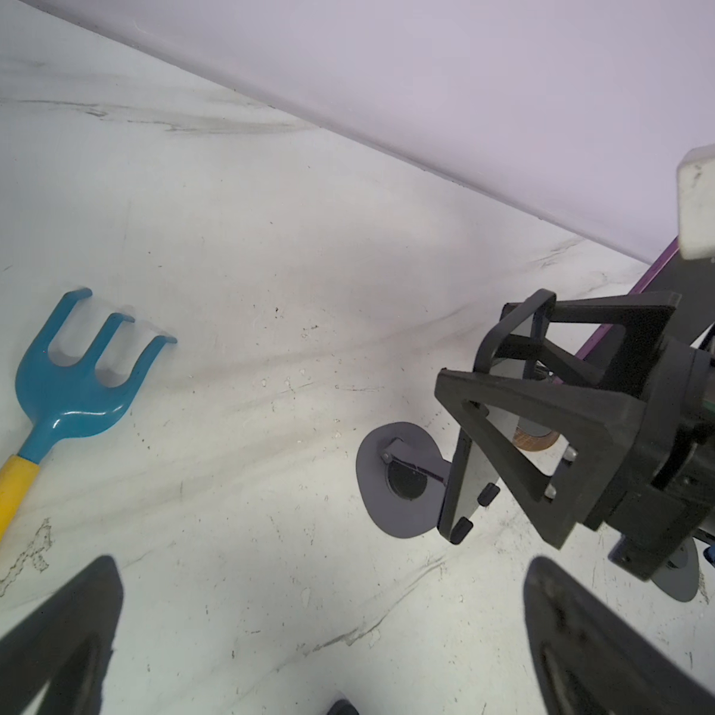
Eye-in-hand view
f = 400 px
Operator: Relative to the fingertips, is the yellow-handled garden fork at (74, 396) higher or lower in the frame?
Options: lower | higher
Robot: higher
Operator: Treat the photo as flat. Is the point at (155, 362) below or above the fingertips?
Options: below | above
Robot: above
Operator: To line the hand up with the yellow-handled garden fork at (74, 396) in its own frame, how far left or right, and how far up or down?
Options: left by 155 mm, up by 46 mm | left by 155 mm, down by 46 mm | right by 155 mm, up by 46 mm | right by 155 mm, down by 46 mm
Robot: left by 155 mm, down by 46 mm
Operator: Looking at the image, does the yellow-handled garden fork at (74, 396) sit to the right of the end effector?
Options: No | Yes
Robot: No
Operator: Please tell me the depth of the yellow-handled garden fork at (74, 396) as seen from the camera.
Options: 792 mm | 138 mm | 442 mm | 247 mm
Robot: 247 mm
